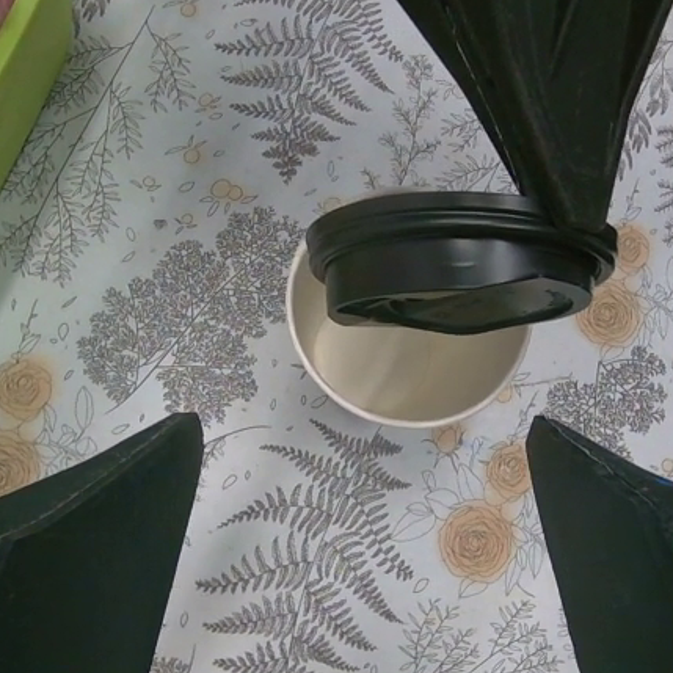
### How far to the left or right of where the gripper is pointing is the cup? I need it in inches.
0.5 inches to the right

